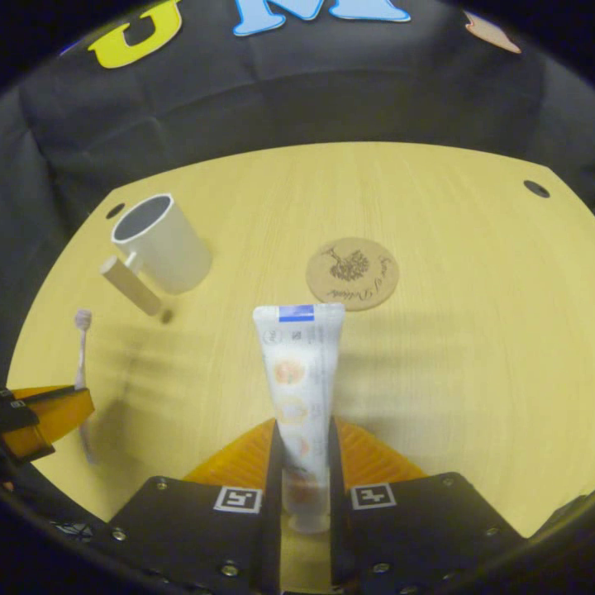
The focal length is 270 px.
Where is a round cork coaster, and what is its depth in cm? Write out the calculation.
Location: (351, 273)
Opposite edges: (307, 274), (398, 274)
Span in pixels = 398 − 307 = 91 px
Real span ≈ 8.7 cm
Distance from the camera = focal length × real span ÷ span in pixels = 270 × 8.7 ÷ 91 = 25.8 cm
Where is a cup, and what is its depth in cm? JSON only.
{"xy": [159, 245], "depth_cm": 21.3}
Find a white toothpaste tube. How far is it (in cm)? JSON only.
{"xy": [299, 329], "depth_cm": 11.0}
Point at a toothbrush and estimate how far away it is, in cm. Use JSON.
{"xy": [83, 319], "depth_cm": 16.3}
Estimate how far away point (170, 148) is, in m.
0.52
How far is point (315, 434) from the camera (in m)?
0.11
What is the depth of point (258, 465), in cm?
8.9
